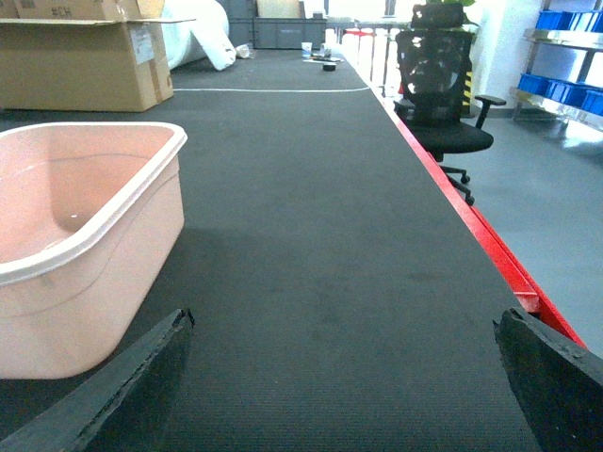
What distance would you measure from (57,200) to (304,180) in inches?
15.89

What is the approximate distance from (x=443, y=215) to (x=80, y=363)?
52.5 cm

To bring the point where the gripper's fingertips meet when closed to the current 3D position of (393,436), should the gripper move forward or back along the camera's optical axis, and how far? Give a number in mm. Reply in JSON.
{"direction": "forward", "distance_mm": 199}

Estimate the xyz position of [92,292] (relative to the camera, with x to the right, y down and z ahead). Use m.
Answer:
(-0.171, 0.047, 0.300)

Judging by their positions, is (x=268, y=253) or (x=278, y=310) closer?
(x=278, y=310)

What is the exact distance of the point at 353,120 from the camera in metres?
1.103

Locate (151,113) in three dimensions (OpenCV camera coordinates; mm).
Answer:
(-485, -377, 1168)

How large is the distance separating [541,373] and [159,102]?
1.408m

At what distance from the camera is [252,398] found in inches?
12.83

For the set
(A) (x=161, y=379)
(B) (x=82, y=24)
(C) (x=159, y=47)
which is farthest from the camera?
(C) (x=159, y=47)

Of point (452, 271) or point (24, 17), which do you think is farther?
point (24, 17)

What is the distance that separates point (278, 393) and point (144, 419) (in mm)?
269

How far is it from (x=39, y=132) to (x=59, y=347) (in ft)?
1.087

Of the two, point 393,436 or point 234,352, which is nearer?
point 393,436

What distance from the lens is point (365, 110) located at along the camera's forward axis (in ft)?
3.962

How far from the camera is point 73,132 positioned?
19.43 inches

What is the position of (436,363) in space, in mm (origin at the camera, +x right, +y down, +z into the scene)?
(123, 123, 355)

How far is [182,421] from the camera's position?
1.018ft

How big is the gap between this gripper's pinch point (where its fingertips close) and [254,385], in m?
0.266

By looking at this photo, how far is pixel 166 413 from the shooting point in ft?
0.295

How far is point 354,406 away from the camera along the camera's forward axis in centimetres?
32.0

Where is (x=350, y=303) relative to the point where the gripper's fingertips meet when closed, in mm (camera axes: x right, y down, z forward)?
(40, 55, 322)

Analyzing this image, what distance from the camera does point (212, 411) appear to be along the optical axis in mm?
317

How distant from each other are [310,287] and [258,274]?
0.225 ft

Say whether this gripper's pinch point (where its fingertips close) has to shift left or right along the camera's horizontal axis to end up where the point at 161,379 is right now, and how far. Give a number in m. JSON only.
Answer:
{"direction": "left", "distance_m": 0.043}

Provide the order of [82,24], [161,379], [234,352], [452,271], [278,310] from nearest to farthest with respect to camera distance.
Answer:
[161,379], [234,352], [278,310], [452,271], [82,24]

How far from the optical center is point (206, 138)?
94.7cm
